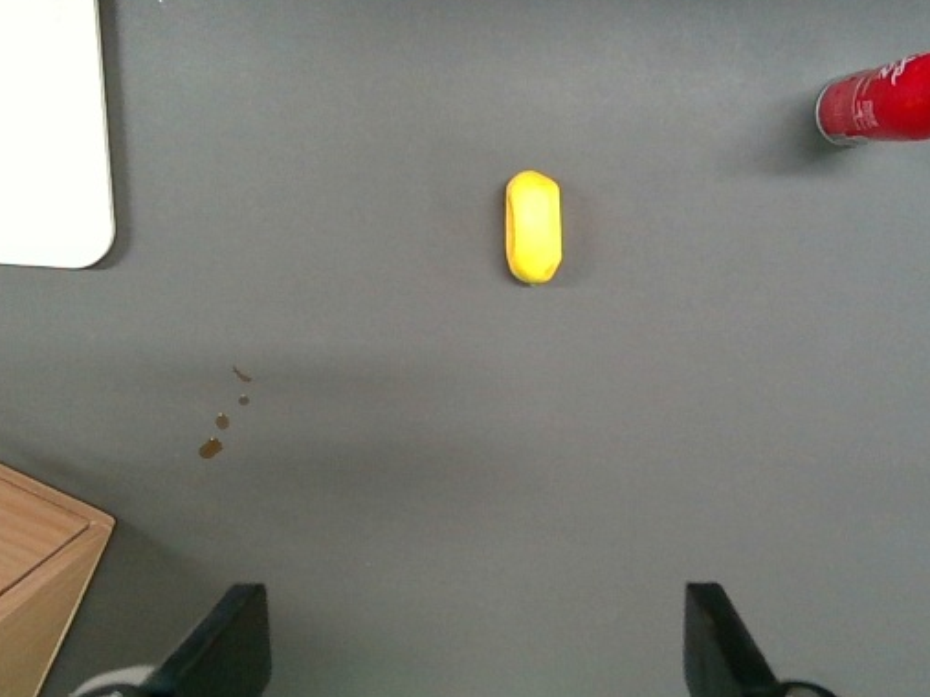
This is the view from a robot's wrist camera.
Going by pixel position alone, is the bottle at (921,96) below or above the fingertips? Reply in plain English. The bottle at (921,96) appears above the fingertips in the picture.
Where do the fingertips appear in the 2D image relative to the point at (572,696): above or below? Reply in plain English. The fingertips appear above the point at (572,696) in the 2D image.
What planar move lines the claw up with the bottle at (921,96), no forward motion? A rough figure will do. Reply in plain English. Move 246 mm to the right and 170 mm up to align with the bottle at (921,96).
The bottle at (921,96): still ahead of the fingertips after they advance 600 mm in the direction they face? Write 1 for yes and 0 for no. 0
